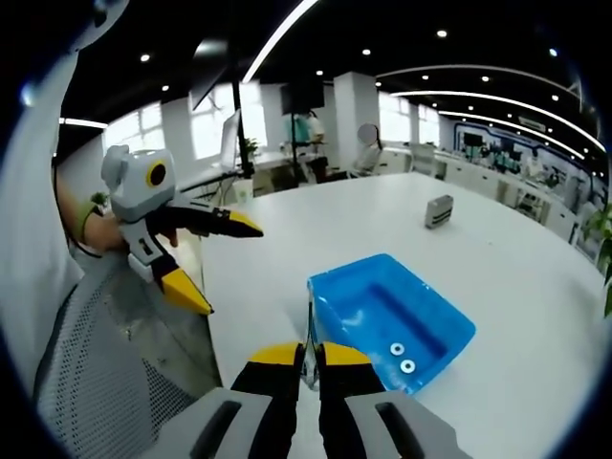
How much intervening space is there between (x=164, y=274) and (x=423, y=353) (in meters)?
0.266

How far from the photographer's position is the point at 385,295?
0.259 m

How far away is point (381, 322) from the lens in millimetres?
224

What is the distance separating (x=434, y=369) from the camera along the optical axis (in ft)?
0.385

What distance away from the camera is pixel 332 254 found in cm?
37.0

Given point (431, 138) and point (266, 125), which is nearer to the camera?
point (266, 125)

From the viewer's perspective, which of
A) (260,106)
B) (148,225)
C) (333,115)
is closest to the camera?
(148,225)

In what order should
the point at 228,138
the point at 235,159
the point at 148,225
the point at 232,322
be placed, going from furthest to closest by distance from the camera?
the point at 228,138
the point at 235,159
the point at 232,322
the point at 148,225

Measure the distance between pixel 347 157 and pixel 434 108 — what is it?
14.222 ft

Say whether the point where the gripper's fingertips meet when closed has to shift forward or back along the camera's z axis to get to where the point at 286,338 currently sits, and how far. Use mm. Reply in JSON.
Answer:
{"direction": "forward", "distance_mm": 96}

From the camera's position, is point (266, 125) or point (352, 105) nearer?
point (352, 105)

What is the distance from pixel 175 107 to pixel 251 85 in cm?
170.6

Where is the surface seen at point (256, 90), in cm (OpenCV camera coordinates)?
(-112.6, -337.8, 334.0)

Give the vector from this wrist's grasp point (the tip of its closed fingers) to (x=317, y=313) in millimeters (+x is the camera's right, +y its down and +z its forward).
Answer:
(7, 20, 109)

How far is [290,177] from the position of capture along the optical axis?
2.708 m

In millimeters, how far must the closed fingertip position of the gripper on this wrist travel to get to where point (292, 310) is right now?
139

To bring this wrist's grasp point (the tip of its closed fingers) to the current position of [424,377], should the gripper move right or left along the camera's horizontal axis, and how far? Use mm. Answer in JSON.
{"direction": "right", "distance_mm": 86}

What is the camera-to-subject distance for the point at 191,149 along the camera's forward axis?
329.9 centimetres

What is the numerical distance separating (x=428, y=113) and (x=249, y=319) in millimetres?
7419

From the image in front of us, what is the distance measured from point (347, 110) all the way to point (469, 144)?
132.92 inches

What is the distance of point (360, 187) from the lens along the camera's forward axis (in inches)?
30.12

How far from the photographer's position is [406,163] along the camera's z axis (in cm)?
276.4

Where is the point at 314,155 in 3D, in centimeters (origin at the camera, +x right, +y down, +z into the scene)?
(6.2, -100.0, 208.7)

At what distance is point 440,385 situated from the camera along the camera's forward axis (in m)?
0.139

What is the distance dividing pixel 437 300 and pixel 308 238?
29.1 cm

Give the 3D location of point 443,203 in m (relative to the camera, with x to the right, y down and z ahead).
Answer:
(0.332, -0.104, 0.411)
